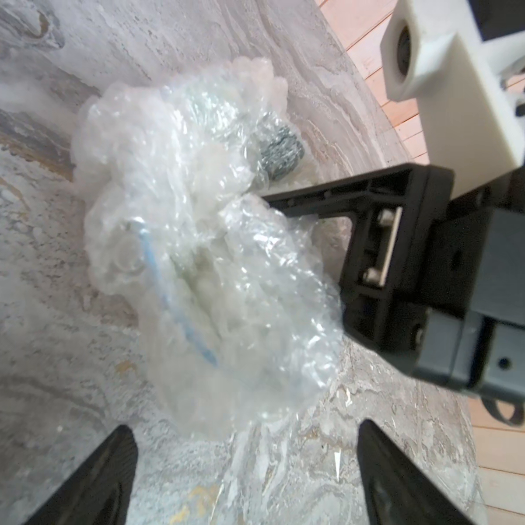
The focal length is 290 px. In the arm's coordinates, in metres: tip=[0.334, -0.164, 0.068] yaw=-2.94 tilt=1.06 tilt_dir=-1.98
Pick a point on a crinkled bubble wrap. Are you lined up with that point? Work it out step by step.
Crinkled bubble wrap: pixel (182, 132)
Going straight down, the gripper lands at: (160, 419)
Error right in the image ≈ -0.031 m, ignoring height (the point only appears right of the landing spot because of the viewpoint)
Error up in the image ≈ 0.095 m
Image right, in the arm's axes = (cos(yaw), sin(yaw)) = (cos(-2.94), sin(-2.94)) = (-0.980, -0.200)
Image up, in the arm's axes = (-sin(yaw), cos(yaw)) = (0.200, -0.980)
Move = error right · image right + error up · image up = -0.031 · (-0.980, -0.200) + 0.095 · (0.200, -0.980) = (0.049, -0.087) m
New position = tip + move = (0.334, -0.164) + (0.049, -0.087) = (0.383, -0.251) m
Distance to move = √(0.049² + (-0.087)²) = 0.100 m
Lined up (within 0.02 m)? 0.100 ≥ 0.02, so no
